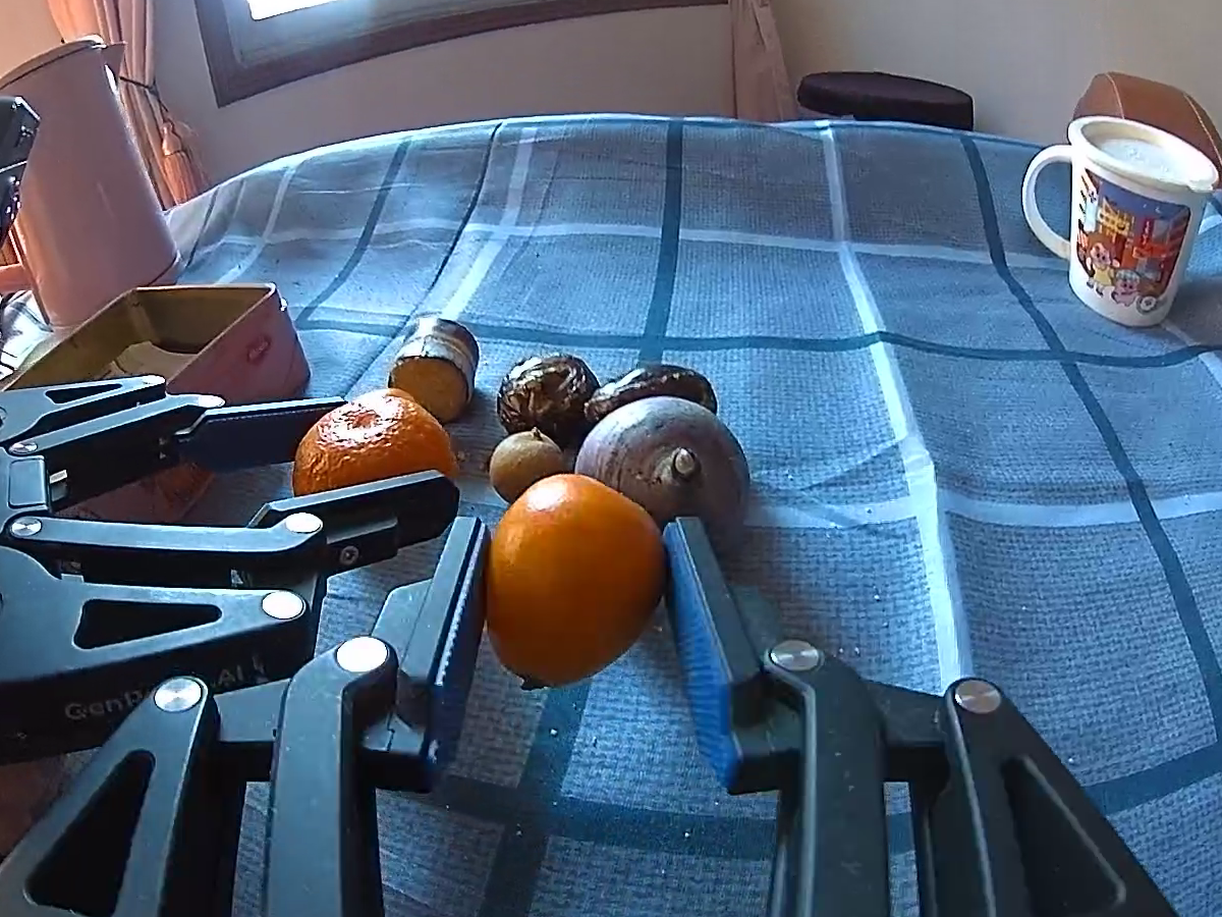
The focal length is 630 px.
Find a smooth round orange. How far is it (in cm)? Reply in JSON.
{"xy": [577, 560], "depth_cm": 10.2}
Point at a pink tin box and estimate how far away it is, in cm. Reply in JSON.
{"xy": [227, 339], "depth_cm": 24.2}
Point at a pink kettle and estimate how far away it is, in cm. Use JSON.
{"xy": [92, 229], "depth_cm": 37.1}
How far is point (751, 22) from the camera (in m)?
2.003
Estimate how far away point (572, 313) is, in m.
0.312
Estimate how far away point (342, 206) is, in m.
0.432
